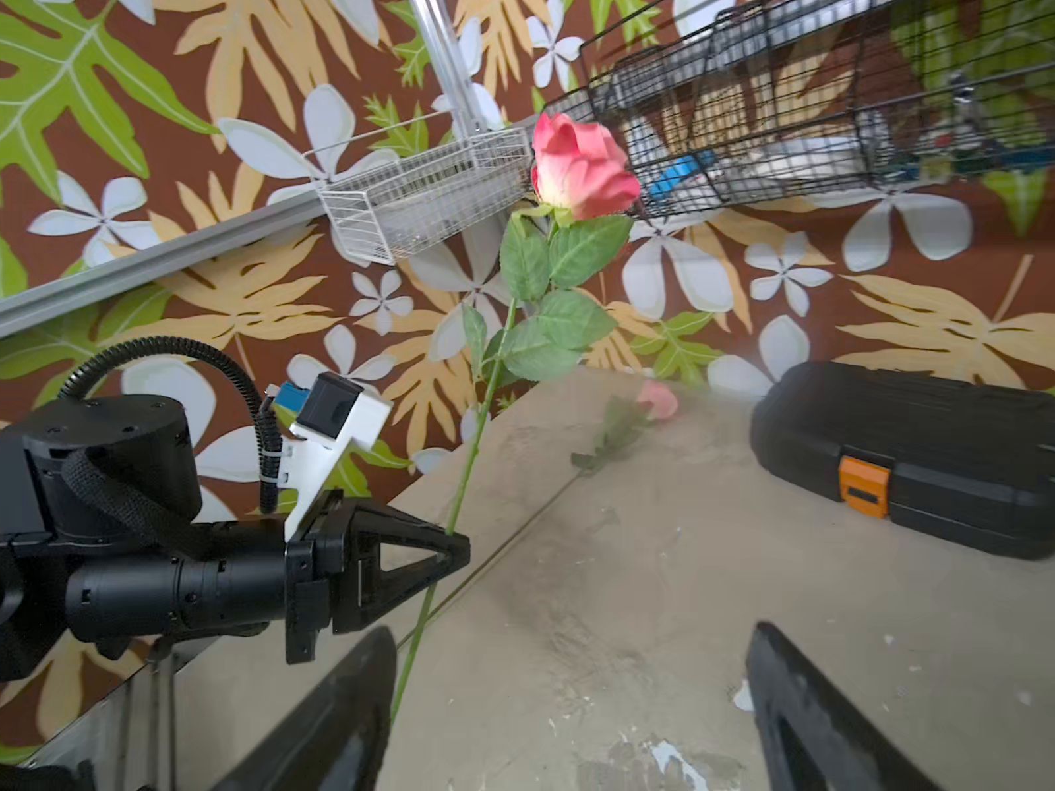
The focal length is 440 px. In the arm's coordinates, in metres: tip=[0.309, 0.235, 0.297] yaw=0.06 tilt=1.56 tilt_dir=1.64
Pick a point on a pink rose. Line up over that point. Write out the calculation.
Pink rose: at (581, 179)
Where the gripper would land: below the image
Error right in the image: about 0.027 m
Error up in the image: about 0.214 m
Image right, in the arm's axes = (cos(yaw), sin(yaw)) = (cos(0.06), sin(0.06)) = (0.998, 0.060)
Image up, in the arm's axes = (-sin(yaw), cos(yaw)) = (-0.060, 0.998)
Move = error right * image right + error up * image up = 0.027 * (0.998, 0.060) + 0.214 * (-0.060, 0.998) = (0.014, 0.215) m
New position = tip + move = (0.309, 0.235) + (0.014, 0.215) = (0.323, 0.450) m
Distance to move = sqrt(0.014^2 + 0.215^2) = 0.215 m
Lined up to begin with (within 0.02 m)? 0.215 >= 0.02, so no
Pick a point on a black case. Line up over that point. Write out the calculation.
Black case: at (990, 454)
Where the gripper would land: below the image
Error right in the image: about 0.278 m
Error up in the image: about 0.230 m
Image right, in the arm's axes = (cos(yaw), sin(yaw)) = (cos(0.06), sin(0.06)) = (0.998, 0.060)
Image up, in the arm's axes = (-sin(yaw), cos(yaw)) = (-0.060, 0.998)
Move = error right * image right + error up * image up = 0.278 * (0.998, 0.060) + 0.230 * (-0.060, 0.998) = (0.264, 0.246) m
New position = tip + move = (0.309, 0.235) + (0.264, 0.246) = (0.573, 0.481) m
Distance to move = sqrt(0.264^2 + 0.246^2) = 0.361 m
Lined up to begin with (within 0.02 m)? 0.361 >= 0.02, so no
